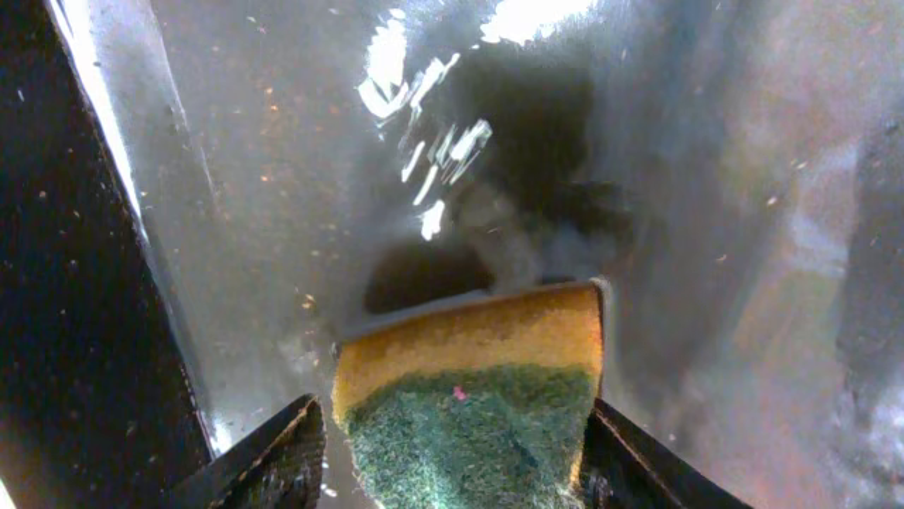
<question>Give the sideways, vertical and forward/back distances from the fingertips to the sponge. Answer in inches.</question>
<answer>About 0.1 in to the right, 0.6 in up and 0.3 in back.</answer>
